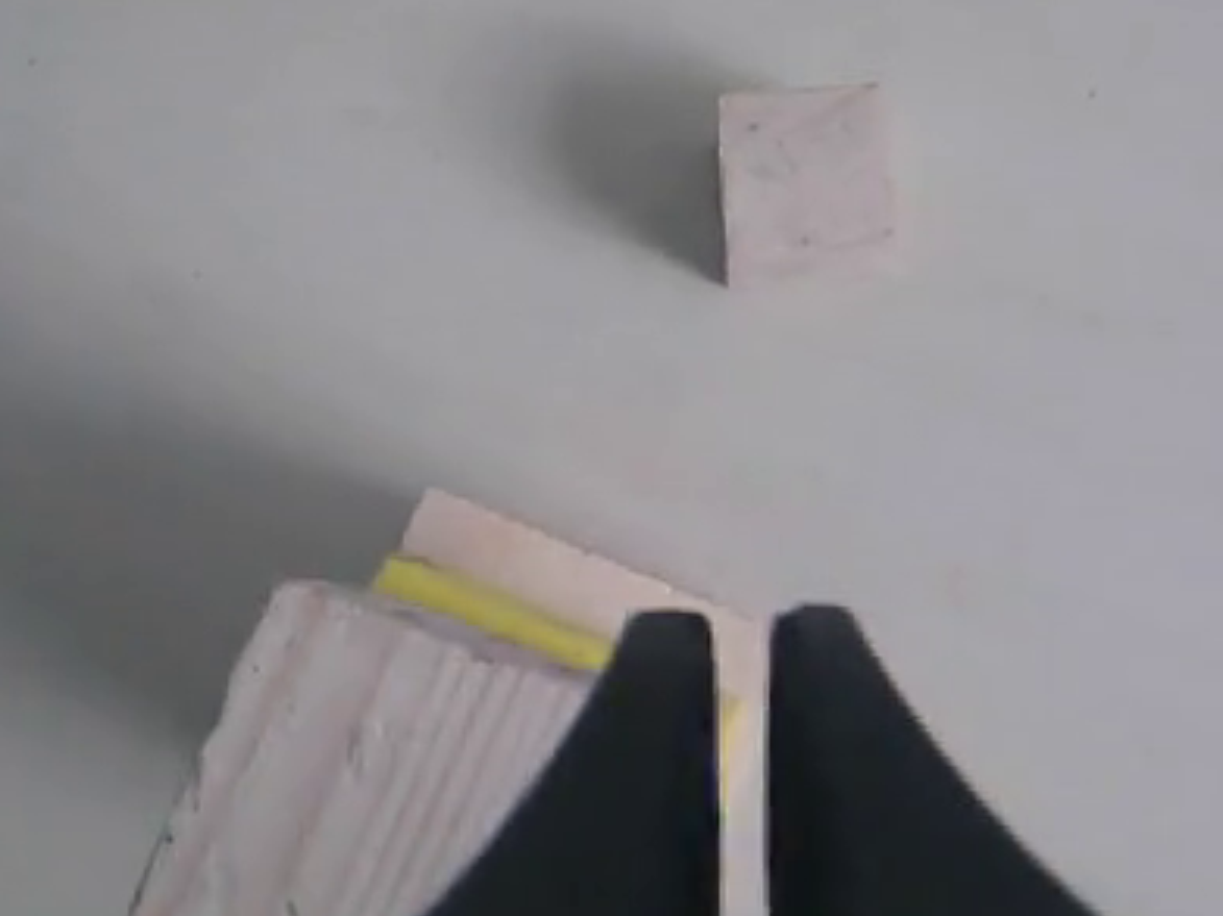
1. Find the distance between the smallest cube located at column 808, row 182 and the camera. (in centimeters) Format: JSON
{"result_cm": 35.7}
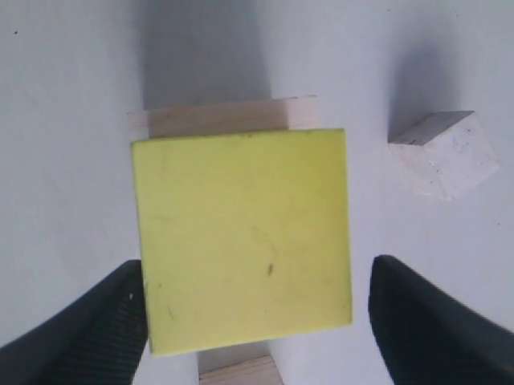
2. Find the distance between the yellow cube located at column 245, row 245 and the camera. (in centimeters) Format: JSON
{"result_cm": 11.1}
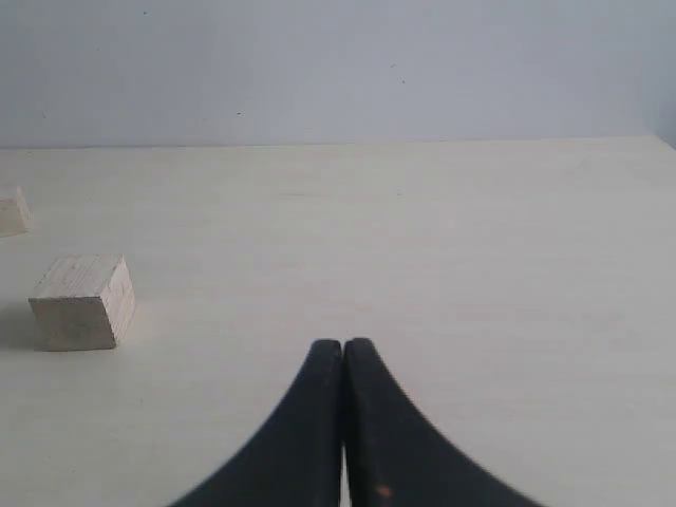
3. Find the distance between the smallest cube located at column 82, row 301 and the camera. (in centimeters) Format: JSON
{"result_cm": 35.5}
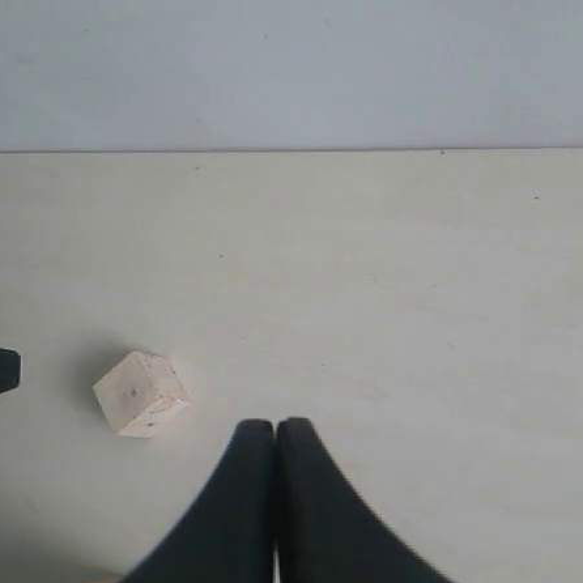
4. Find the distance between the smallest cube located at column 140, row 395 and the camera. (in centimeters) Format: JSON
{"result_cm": 44.1}
